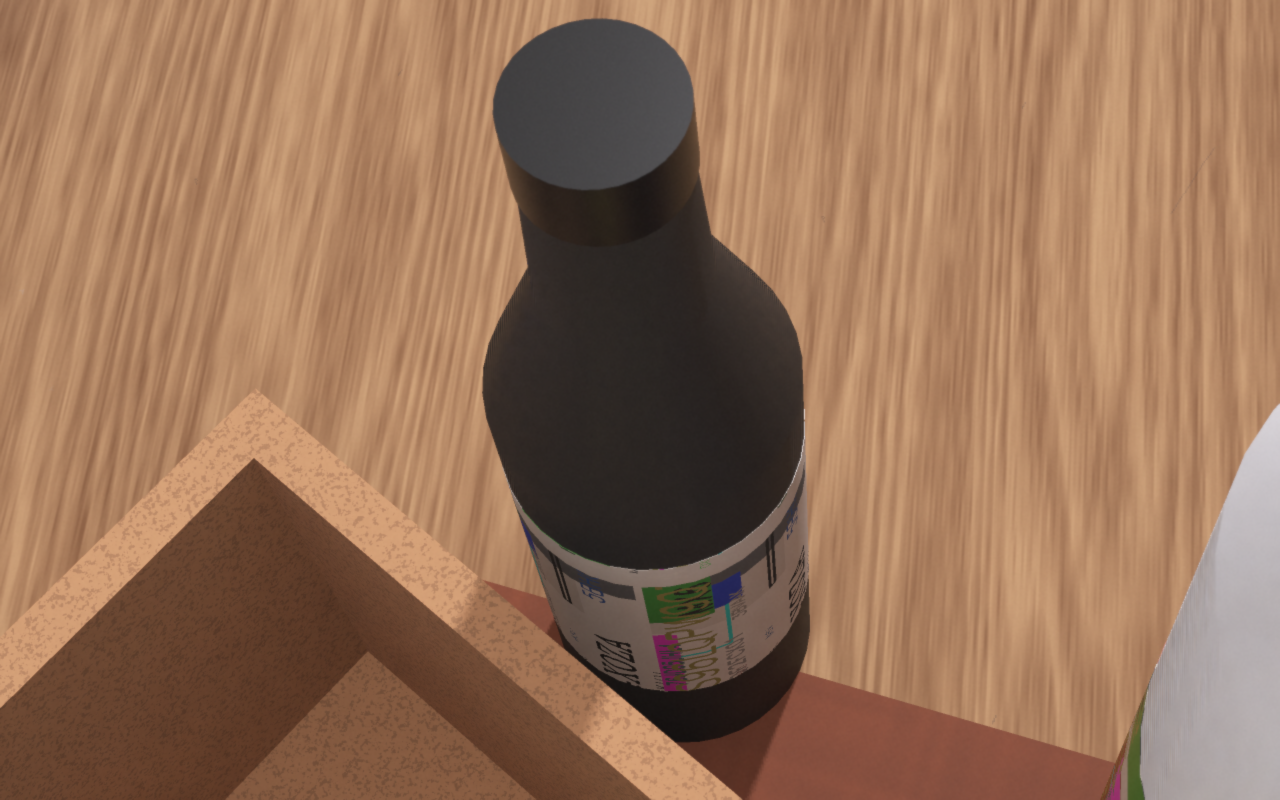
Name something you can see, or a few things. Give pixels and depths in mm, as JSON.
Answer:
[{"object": "bottle", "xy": [646, 392], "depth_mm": 375}]

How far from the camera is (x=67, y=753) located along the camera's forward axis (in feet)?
1.460

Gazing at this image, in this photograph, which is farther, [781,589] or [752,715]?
[752,715]

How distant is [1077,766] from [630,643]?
0.121 metres

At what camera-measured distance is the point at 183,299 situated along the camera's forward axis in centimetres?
58.6

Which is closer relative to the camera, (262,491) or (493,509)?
(262,491)

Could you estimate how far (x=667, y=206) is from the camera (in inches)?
13.13

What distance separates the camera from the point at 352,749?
0.526 m

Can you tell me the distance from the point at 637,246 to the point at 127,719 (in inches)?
7.15

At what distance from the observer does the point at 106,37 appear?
0.624 metres

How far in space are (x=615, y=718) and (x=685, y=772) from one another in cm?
1.6

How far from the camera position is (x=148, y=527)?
0.426 metres

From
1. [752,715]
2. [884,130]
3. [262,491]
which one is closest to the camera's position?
[262,491]

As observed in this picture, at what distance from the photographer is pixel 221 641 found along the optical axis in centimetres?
46.9

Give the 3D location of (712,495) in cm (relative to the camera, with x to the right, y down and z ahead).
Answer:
(1.3, 1.7, 39.7)

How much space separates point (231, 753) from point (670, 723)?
0.101 m

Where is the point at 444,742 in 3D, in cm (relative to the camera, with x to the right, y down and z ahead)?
(-4.6, 8.1, 52.5)

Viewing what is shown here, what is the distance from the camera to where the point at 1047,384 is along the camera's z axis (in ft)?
1.824
